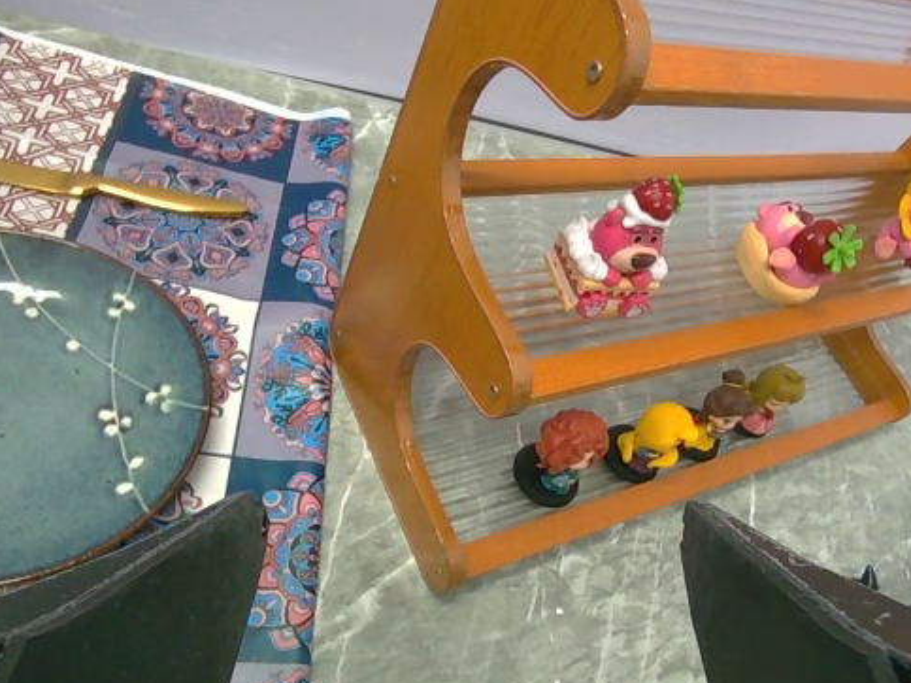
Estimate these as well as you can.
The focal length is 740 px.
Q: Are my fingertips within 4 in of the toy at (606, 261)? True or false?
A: False
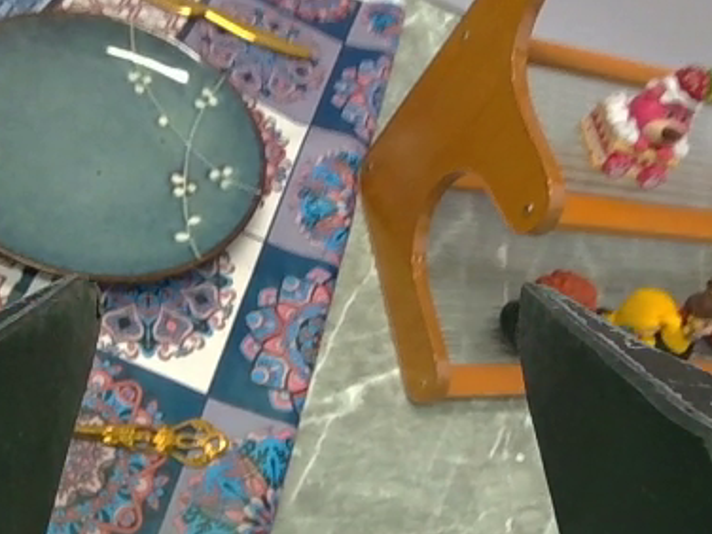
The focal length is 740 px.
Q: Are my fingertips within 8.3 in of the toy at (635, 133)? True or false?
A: False
